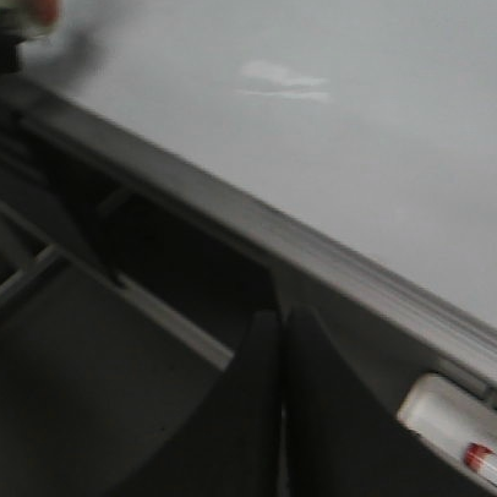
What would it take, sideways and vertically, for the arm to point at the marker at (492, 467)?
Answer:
Move the gripper 11.6 cm right and 18.9 cm down.
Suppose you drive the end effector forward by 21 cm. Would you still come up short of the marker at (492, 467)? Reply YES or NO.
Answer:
NO
